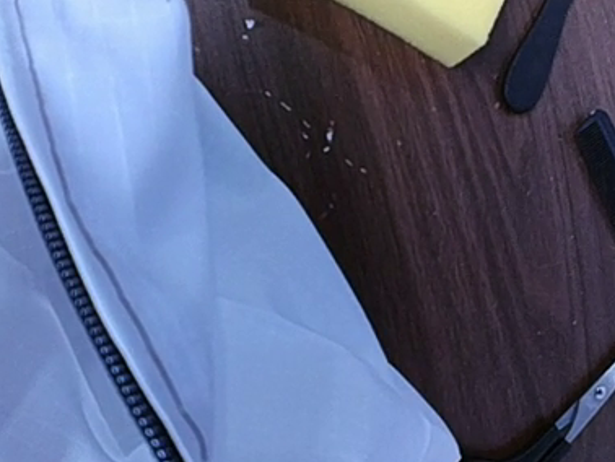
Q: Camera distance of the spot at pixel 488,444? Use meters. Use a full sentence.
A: The range from the camera to the spot at pixel 488,444 is 0.202 meters.
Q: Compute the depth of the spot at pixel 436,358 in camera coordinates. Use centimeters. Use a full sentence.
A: The distance from the camera to the spot at pixel 436,358 is 19.8 centimeters.
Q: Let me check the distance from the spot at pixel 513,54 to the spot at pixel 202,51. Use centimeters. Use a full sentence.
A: The segment joining the spot at pixel 513,54 and the spot at pixel 202,51 has a length of 11.9 centimeters.
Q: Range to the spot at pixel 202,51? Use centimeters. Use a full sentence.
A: Relative to the camera, the spot at pixel 202,51 sits at a depth of 18.4 centimeters.
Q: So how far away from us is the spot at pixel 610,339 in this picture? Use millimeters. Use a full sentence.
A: In camera coordinates, the spot at pixel 610,339 has a depth of 211 millimeters.
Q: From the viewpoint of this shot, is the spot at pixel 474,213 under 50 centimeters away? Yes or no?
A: Yes.
